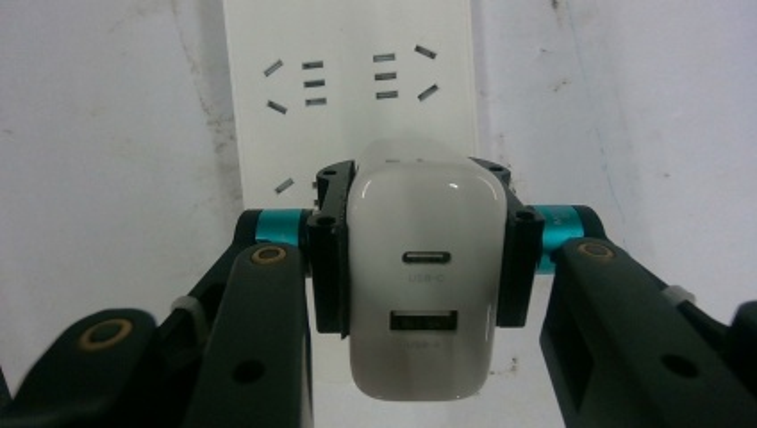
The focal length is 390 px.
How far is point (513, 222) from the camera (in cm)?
8.5
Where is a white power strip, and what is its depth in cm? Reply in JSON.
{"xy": [354, 68], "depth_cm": 13.5}
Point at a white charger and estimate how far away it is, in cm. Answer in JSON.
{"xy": [427, 202], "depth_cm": 8.2}
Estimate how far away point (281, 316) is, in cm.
6.1
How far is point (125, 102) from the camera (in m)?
0.17
